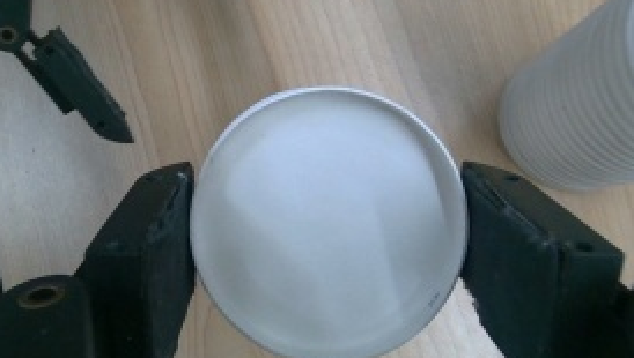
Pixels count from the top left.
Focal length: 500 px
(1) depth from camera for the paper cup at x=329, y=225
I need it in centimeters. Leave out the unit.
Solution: 9.3
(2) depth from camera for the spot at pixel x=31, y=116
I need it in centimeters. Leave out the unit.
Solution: 24.7
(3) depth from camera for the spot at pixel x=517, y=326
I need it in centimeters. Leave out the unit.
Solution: 8.3
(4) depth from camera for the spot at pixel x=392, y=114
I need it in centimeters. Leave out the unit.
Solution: 9.4
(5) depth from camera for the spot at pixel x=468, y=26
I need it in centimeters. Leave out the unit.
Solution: 26.7
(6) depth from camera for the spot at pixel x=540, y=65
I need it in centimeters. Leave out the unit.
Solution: 22.5
